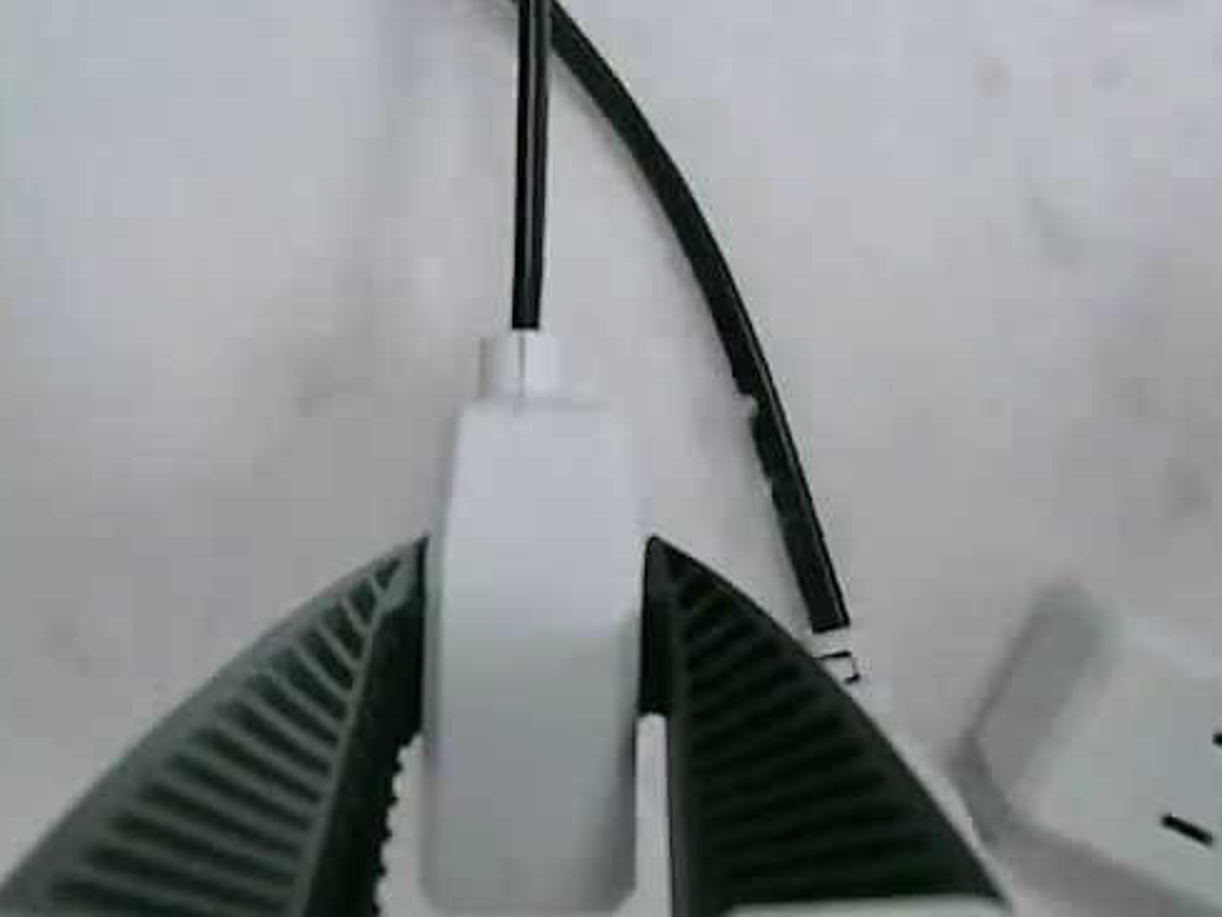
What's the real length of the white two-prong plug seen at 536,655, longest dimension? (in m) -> Approximately 0.06 m.
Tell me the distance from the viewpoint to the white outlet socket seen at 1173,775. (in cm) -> I'd say 13 cm.
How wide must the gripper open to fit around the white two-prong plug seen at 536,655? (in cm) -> The white two-prong plug seen at 536,655: about 2 cm.
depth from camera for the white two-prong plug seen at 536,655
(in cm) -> About 11 cm.
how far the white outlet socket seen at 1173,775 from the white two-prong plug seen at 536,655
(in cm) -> About 8 cm apart.
